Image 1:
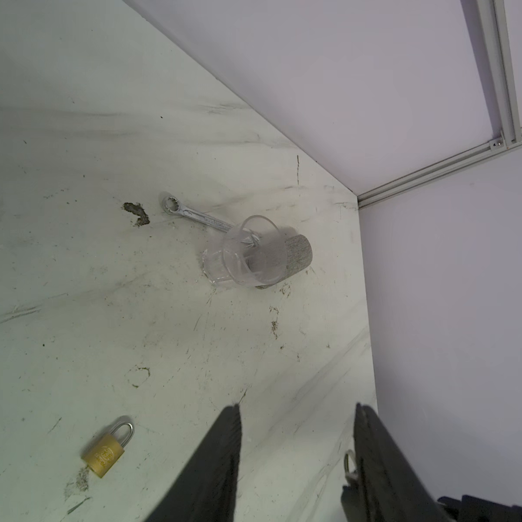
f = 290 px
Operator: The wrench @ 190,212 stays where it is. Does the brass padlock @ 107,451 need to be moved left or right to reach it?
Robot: right
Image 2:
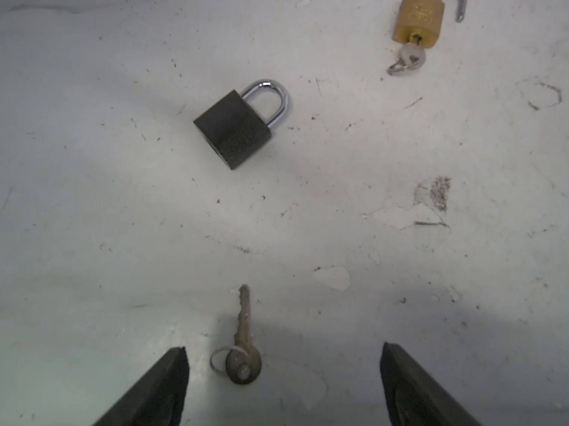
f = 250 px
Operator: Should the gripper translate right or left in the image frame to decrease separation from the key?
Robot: left
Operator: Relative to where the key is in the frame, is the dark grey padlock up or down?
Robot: up
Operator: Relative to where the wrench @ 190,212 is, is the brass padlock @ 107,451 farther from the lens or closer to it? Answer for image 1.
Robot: closer
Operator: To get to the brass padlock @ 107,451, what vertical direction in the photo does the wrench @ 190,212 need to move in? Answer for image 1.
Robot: down
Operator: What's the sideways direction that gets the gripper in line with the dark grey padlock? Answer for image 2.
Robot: left
